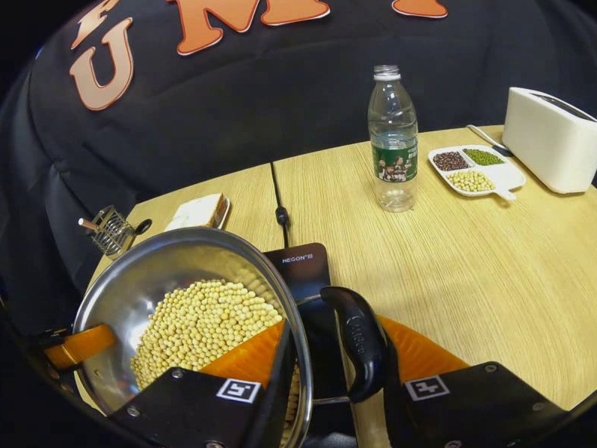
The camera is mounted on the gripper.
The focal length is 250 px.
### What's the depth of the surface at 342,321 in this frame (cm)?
approx. 12.0 cm

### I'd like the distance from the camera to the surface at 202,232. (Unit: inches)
approx. 8.1 in

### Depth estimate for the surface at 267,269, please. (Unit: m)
approx. 0.156 m

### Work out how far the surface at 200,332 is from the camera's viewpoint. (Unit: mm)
approx. 191 mm

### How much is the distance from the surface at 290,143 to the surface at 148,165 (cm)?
approx. 39.7 cm

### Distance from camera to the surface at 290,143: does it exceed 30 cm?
yes

